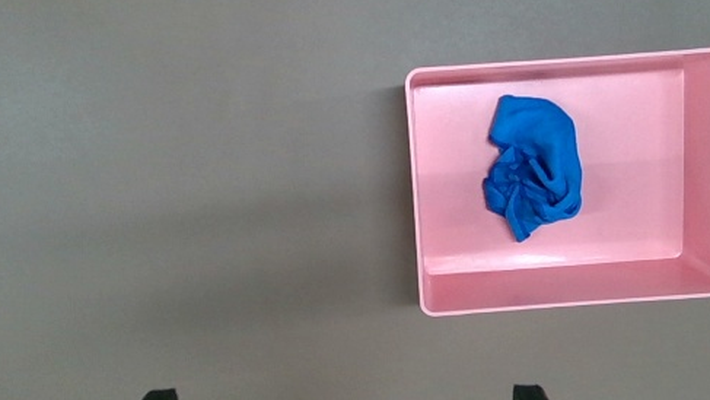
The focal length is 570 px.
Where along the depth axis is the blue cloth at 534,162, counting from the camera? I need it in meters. 0.596 m
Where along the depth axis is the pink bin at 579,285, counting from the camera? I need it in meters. 0.593 m
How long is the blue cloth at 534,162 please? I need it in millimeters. 143 mm
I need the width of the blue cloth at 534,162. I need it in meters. 0.094 m
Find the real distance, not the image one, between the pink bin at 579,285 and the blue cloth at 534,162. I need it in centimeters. 13.7 cm
